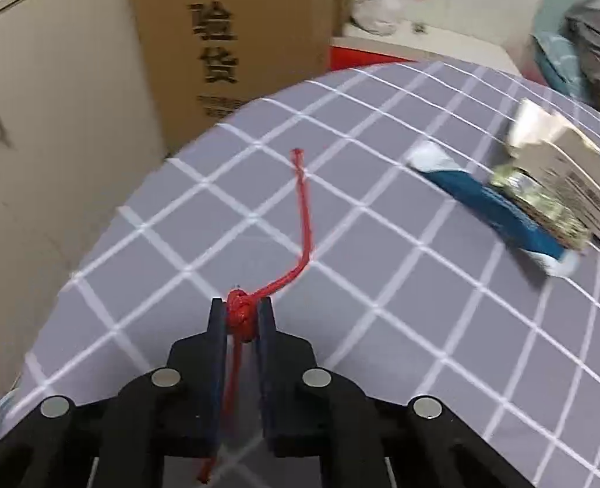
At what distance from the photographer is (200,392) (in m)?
0.077

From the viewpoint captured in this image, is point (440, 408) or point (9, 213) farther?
point (9, 213)

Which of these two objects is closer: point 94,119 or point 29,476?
point 29,476

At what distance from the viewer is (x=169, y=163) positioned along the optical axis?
17.9cm

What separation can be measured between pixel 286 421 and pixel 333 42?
1.161 metres

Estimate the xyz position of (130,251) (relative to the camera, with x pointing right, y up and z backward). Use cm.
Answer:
(-7.4, -0.4, -14.5)

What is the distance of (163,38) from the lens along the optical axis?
73.0cm

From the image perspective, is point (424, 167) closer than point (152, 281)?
No

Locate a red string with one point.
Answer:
(304, 221)

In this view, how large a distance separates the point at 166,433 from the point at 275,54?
31.78 inches

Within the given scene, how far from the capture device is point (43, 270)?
0.672 m

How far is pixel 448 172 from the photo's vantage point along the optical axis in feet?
0.571

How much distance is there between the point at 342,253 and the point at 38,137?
2.331 ft

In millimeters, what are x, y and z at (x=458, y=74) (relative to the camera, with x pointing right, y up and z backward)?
(137, 134, -254)

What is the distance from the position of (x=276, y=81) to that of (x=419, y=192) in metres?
0.715

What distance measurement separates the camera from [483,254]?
15.3 centimetres

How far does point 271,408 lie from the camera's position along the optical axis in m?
0.074

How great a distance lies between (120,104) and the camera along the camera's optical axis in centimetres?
78.7
